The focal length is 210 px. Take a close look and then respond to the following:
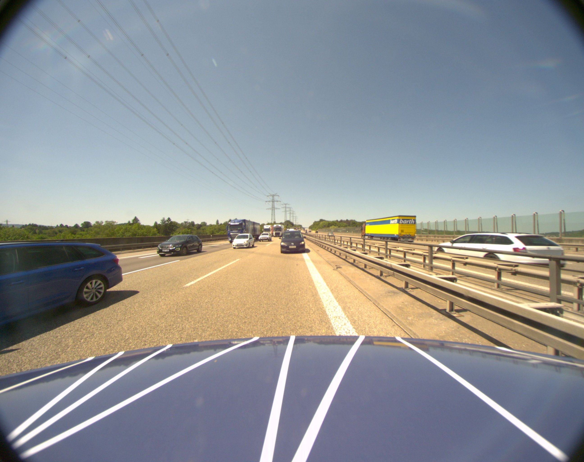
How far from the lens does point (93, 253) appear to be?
4.97 m

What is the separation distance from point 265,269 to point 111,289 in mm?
5247

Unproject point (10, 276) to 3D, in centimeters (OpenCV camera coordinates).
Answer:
(-465, 71, 338)

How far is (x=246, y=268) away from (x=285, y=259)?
338 cm

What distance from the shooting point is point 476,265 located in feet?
18.7

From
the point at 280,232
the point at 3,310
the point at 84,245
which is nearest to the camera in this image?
the point at 3,310

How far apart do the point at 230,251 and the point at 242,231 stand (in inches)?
604

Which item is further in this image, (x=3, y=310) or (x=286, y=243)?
(x=286, y=243)

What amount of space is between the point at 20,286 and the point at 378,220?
39051 millimetres

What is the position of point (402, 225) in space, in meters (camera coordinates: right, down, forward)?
(15.37, -1.11, 28.94)

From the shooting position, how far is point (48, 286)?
375 centimetres

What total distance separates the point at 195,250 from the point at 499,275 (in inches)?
687

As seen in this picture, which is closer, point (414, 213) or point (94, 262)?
point (94, 262)

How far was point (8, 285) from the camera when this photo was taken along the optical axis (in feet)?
10.7

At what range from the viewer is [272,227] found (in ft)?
235

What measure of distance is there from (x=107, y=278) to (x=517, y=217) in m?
33.7

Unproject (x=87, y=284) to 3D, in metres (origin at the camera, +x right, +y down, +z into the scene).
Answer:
(-4.52, 1.11, 4.50)

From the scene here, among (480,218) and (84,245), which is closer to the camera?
(84,245)

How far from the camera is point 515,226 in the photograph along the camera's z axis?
72.9ft

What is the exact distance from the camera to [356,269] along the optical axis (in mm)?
8109

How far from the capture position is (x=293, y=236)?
55.6 ft

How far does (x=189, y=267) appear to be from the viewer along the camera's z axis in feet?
34.0

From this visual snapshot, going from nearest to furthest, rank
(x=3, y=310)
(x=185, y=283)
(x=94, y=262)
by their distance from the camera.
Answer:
(x=3, y=310)
(x=94, y=262)
(x=185, y=283)
